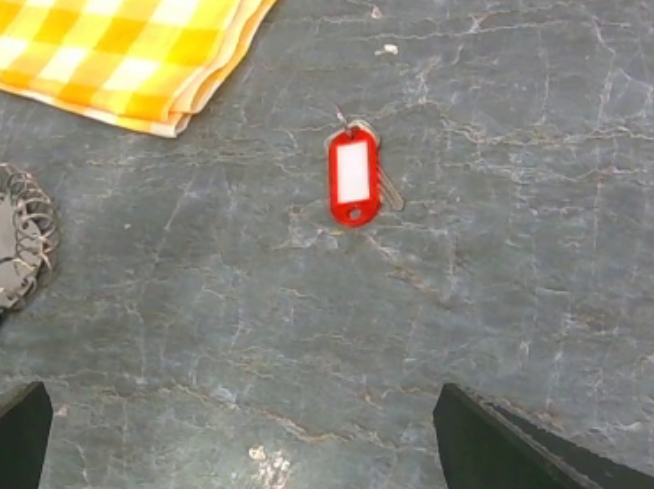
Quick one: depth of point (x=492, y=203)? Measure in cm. 29.9 centimetres.
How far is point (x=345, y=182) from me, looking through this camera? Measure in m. 0.317 metres.
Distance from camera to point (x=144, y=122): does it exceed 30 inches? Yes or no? No.
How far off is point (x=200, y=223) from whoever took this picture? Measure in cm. 33.0 centimetres.
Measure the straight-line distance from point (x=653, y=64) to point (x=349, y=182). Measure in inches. 5.3 inches.
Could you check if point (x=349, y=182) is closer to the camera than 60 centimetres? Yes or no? Yes.
